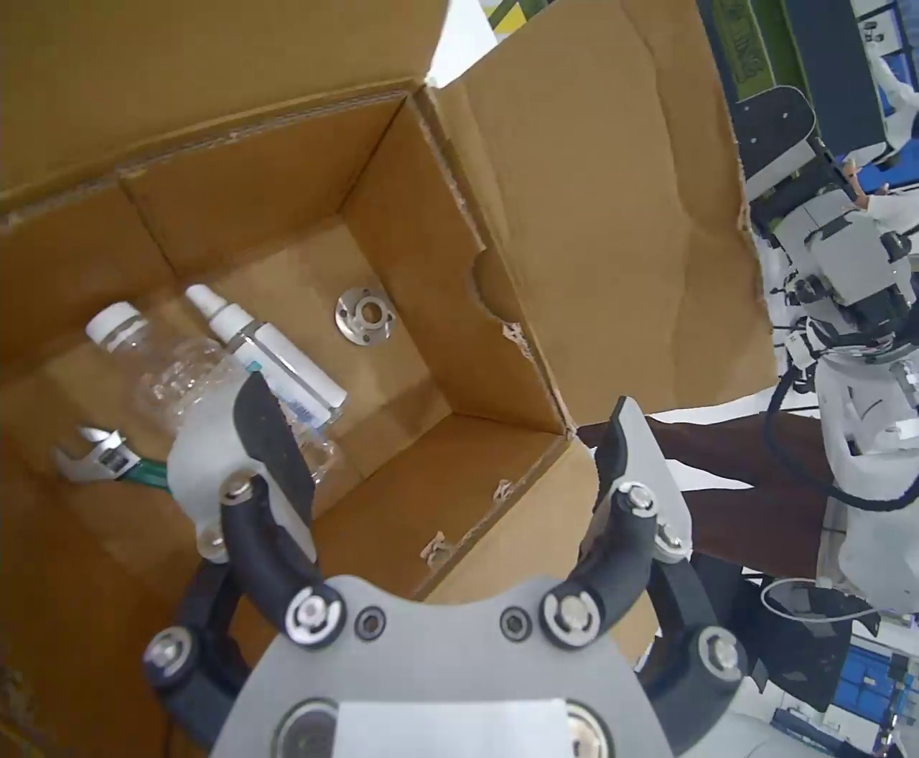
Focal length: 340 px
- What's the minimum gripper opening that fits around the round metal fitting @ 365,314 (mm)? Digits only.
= 55
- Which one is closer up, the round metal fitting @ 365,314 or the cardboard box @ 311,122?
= cardboard box
